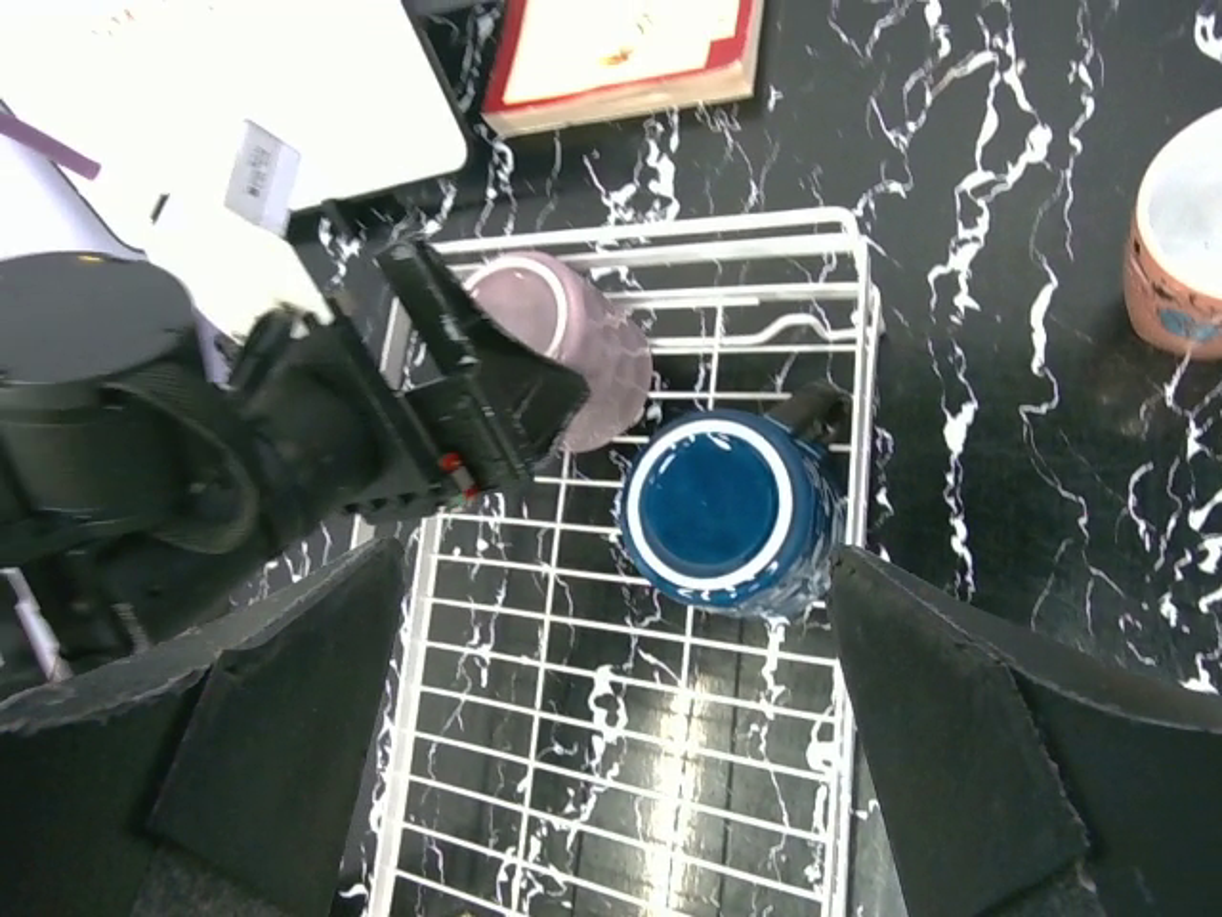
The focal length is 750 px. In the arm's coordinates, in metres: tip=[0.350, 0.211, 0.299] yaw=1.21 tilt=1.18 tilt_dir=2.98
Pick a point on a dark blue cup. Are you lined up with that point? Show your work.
Dark blue cup: at (726, 505)
Going straight down, the gripper lands at: (850, 630)
Gap right in the picture ≈ -0.024 m
Gap up in the picture ≈ 0.043 m
Picture right, in the arm's axes = (cos(yaw), sin(yaw)) = (cos(1.21), sin(1.21)) = (0.353, 0.936)
Picture up, in the arm's axes = (-sin(yaw), cos(yaw)) = (-0.936, 0.353)
Move = gap right · picture right + gap up · picture up = -0.024 · (0.353, 0.936) + 0.043 · (-0.936, 0.353) = (-0.049, -0.007) m
Goal = tip + move = (0.350, 0.211) + (-0.049, -0.007) = (0.301, 0.204) m
Distance to move = √((-0.049)² + (-0.007)²) = 0.049 m
Lined up (within 0.02 m)? 0.049 ≥ 0.02, so no
